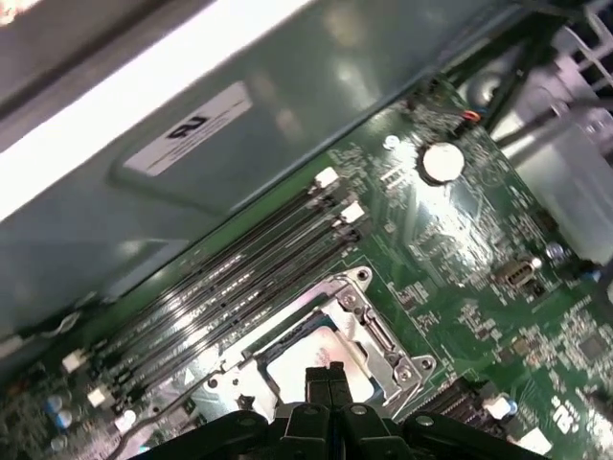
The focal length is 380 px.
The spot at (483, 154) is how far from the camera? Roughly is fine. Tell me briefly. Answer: Roughly 20cm.
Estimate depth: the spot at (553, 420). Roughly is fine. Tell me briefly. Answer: Around 19cm.
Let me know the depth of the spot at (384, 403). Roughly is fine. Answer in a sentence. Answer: I'd say 19cm.
